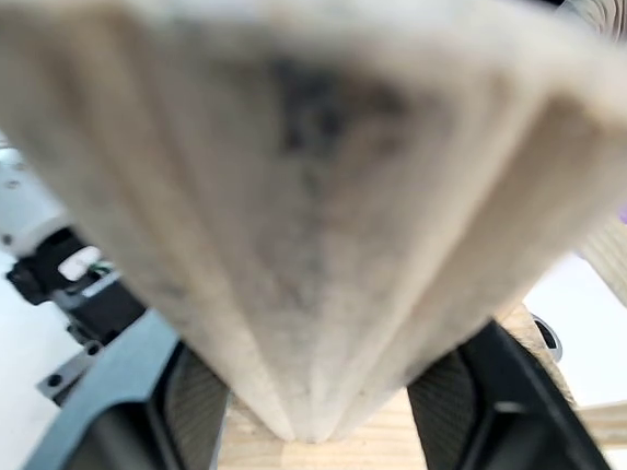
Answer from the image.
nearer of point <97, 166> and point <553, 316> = point <97, 166>
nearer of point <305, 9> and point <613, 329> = point <305, 9>
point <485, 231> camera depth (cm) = 4.5
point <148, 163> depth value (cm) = 4.1
